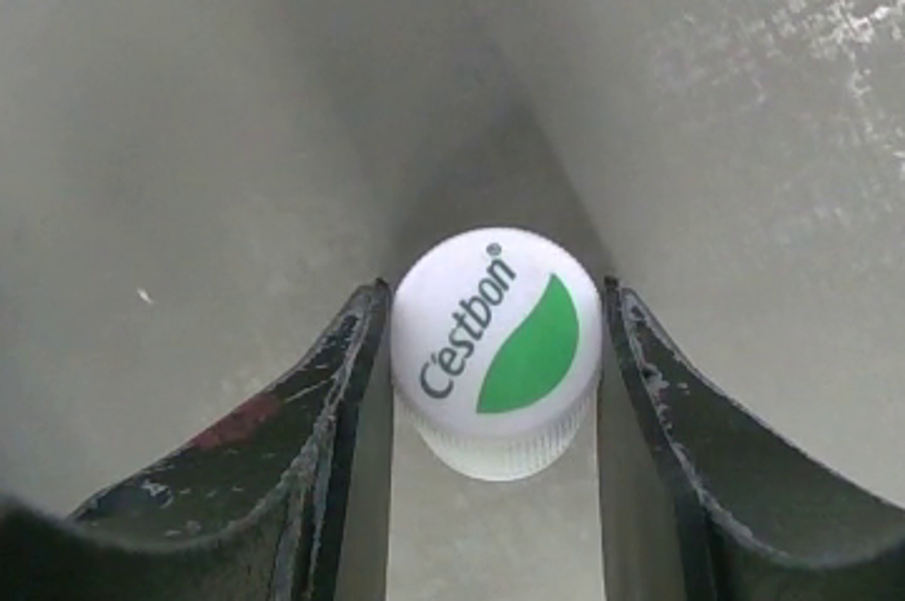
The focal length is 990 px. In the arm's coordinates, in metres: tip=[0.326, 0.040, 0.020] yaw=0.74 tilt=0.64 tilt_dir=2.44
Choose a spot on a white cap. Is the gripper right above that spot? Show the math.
White cap: pixel (500, 346)
Going straight down, the gripper lands at: (506, 309)
Error right in the picture ~ 0.002 m
Error up in the picture ~ 0.004 m
Picture right, in the arm's axes = (cos(yaw), sin(yaw)) = (cos(0.74), sin(0.74)) = (0.738, 0.674)
Picture up, in the arm's axes = (-sin(yaw), cos(yaw)) = (-0.674, 0.738)
Move = error right * picture right + error up * picture up = 0.002 * (0.738, 0.674) + 0.004 * (-0.674, 0.738) = (-0.001, 0.004) m
Goal = tip + move = (0.326, 0.040) + (-0.001, 0.004) = (0.325, 0.044) m
Length of the move = sqrt((-0.001)**2 + 0.004**2) = 0.004 m
Lined up (within 0.02 m)? 0.004 < 0.02, so yes
